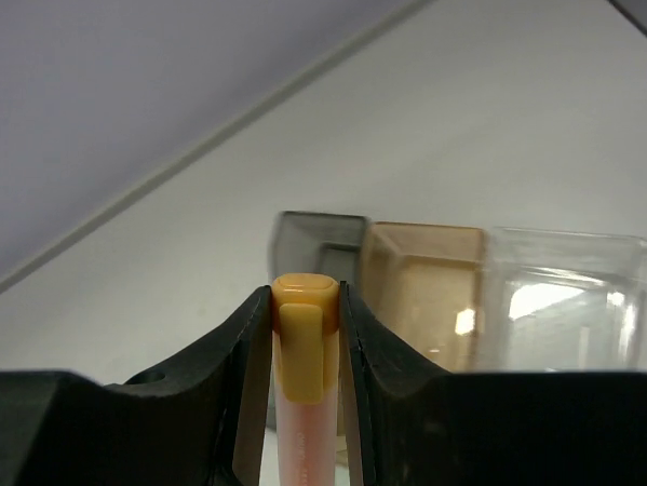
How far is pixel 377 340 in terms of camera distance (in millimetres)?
95

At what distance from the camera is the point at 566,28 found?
0.360 metres

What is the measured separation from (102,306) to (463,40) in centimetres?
50.9

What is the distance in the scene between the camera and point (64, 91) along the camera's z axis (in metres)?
0.438

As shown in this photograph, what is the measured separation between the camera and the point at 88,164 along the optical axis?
52.7 centimetres

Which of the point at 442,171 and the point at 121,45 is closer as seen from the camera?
the point at 442,171

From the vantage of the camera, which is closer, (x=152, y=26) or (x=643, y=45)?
(x=643, y=45)

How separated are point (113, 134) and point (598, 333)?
51.8 cm

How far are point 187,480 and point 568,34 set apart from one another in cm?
42.9

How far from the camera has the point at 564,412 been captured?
3.2cm

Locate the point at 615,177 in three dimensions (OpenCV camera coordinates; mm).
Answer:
(209, -47, 303)

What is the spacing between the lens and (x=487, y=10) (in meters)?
0.405

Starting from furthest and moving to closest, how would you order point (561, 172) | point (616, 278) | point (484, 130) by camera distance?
point (484, 130), point (561, 172), point (616, 278)

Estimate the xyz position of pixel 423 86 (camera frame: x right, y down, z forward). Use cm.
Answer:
(9.7, -15.1, 41.0)

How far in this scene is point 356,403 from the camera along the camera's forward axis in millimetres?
75

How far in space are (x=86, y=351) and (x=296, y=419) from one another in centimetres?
45.9

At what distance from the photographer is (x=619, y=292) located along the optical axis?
0.276 m

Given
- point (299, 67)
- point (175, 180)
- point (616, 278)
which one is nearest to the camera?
point (616, 278)

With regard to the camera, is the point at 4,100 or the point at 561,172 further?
the point at 4,100

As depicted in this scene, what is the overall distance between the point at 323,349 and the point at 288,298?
0.070 feet

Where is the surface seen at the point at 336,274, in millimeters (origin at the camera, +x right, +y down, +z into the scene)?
(11, 27, 362)

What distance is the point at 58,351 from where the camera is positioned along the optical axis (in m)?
0.539

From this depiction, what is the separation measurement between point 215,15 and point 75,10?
12.4 cm
